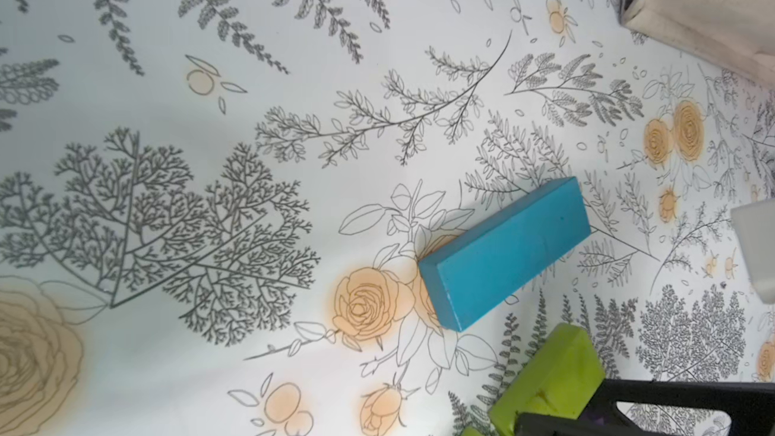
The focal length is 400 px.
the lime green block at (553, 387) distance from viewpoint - 0.18 metres
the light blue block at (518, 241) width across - 0.03 metres
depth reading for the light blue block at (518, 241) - 0.17 metres
